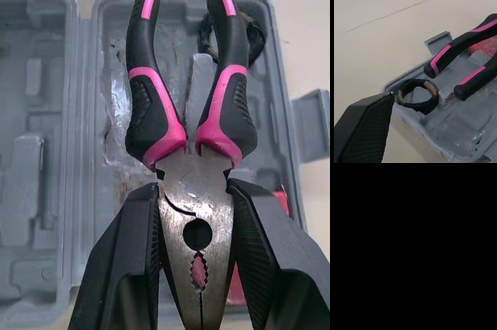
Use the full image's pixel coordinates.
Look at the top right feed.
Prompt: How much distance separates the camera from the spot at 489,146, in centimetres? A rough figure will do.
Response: 17 centimetres

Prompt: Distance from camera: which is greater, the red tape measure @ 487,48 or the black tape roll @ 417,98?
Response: the red tape measure

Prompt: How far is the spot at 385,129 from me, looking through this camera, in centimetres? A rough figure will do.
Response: 9 centimetres

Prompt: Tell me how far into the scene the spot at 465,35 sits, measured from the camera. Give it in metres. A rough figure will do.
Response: 0.20 metres

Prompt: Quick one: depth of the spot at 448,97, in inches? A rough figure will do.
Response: 8 inches

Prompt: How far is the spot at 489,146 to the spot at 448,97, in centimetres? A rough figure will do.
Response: 7 centimetres

